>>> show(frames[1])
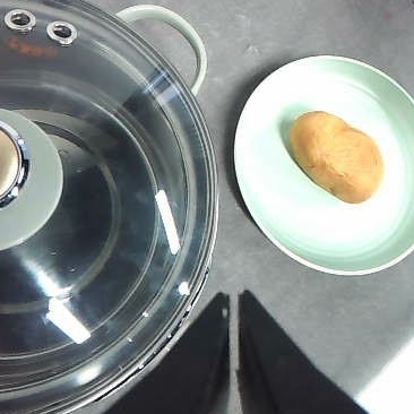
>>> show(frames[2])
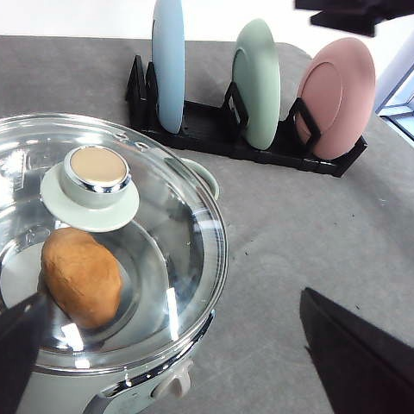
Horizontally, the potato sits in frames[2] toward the left.
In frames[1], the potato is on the right.
